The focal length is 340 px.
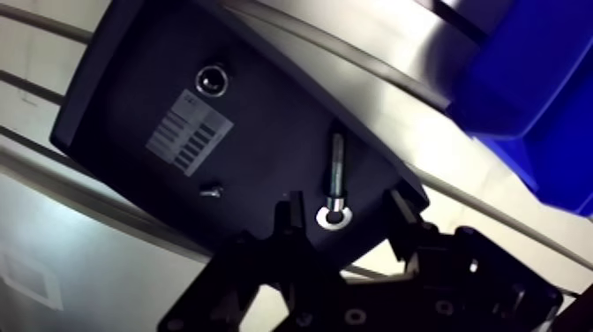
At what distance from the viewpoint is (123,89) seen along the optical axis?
18.4 centimetres

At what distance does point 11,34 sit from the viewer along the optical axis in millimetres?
165

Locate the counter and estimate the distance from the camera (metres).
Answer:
[416, 141], 0.206 metres

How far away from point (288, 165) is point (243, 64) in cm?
6.9

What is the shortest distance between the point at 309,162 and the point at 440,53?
0.345ft

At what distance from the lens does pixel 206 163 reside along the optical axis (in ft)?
0.692

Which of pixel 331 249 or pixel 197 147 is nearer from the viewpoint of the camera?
pixel 197 147

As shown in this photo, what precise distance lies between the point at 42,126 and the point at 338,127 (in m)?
0.212

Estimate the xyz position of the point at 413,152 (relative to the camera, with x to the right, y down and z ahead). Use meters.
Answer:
(0.085, -0.011, 0.210)

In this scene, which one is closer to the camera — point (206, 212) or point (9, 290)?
point (206, 212)

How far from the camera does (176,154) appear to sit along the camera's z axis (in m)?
0.207

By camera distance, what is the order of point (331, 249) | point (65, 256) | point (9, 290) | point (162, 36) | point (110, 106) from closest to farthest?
point (162, 36) → point (110, 106) → point (331, 249) → point (65, 256) → point (9, 290)

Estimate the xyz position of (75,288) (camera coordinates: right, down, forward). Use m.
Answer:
(-0.216, 0.123, 0.287)

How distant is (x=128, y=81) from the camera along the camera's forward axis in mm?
182

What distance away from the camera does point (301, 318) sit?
9.0 cm

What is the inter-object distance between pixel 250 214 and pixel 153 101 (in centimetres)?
9.9

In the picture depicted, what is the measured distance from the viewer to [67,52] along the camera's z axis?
0.578 ft

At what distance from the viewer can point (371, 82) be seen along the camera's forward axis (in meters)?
0.187

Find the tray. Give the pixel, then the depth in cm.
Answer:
(265, 98), 18.8 cm
